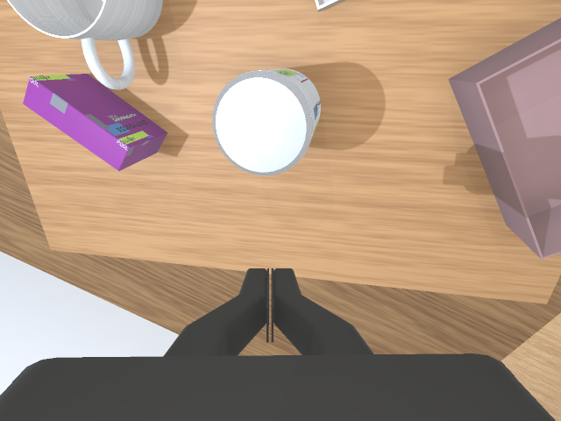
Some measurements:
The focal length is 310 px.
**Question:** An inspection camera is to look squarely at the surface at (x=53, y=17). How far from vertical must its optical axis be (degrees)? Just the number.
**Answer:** 88

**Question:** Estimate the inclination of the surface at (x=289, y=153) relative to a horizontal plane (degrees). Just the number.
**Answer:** 0

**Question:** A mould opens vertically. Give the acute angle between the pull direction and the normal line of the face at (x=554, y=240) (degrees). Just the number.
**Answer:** 90

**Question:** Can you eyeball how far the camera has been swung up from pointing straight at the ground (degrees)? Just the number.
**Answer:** 27

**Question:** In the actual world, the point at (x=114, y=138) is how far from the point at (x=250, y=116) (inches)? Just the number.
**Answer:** 5.8

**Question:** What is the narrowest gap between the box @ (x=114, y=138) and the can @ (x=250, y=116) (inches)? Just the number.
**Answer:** 3.9

